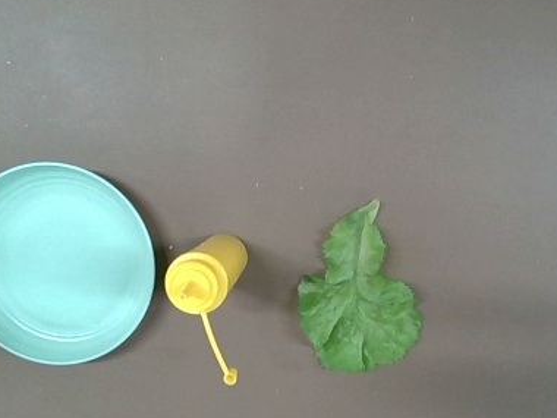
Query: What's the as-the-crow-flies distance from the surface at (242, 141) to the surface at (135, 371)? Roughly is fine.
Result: 26 centimeters or so.
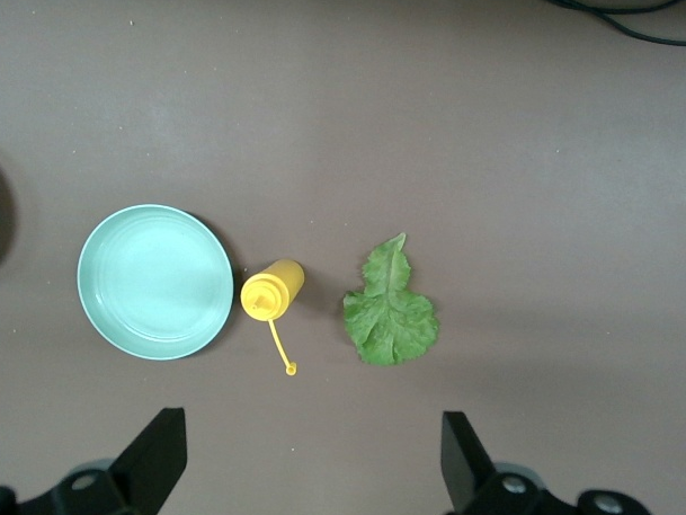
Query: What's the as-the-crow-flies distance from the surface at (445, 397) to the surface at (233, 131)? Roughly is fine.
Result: 44 centimeters or so.
